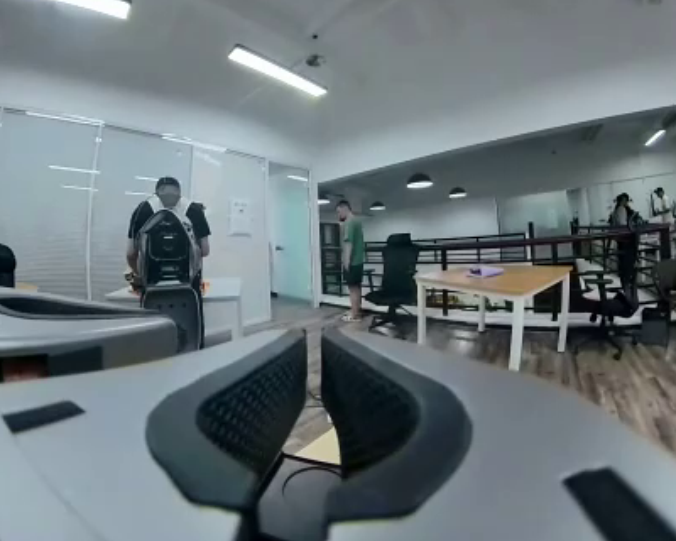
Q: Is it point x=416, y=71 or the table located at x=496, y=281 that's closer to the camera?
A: The table located at x=496, y=281
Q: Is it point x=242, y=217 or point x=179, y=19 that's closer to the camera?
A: Point x=179, y=19
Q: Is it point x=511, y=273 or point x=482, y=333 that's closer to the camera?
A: Point x=511, y=273
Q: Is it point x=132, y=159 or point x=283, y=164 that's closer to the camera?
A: Point x=132, y=159
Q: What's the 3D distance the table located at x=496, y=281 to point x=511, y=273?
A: 0.39 m
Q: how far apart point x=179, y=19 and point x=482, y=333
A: 4.86 m
